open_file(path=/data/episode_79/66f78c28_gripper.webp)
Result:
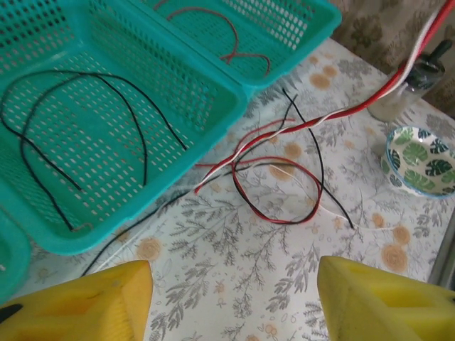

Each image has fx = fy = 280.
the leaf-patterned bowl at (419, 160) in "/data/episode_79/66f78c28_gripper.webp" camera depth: 0.45 m.
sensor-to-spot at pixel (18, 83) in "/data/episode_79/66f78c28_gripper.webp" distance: 0.40 m.
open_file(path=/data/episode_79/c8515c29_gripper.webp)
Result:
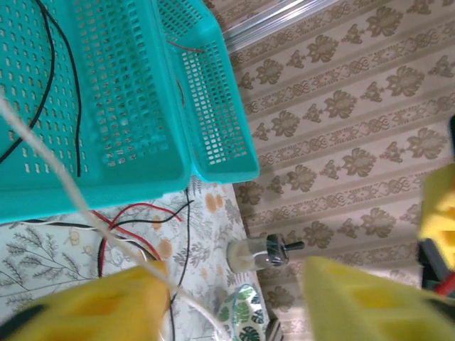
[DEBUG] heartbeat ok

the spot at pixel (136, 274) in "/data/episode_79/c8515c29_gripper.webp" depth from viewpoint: 0.08 m.
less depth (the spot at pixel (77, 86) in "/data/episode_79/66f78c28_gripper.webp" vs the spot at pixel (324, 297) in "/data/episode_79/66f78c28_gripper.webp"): The spot at pixel (324, 297) in "/data/episode_79/66f78c28_gripper.webp".
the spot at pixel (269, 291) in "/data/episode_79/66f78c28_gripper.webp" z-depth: 0.34 m.
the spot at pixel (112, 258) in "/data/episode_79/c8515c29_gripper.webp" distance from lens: 0.31 m.
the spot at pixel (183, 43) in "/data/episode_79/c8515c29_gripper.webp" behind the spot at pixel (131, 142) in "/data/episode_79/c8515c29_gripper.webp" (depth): 0.27 m.
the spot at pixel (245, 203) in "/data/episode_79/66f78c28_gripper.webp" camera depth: 0.39 m.
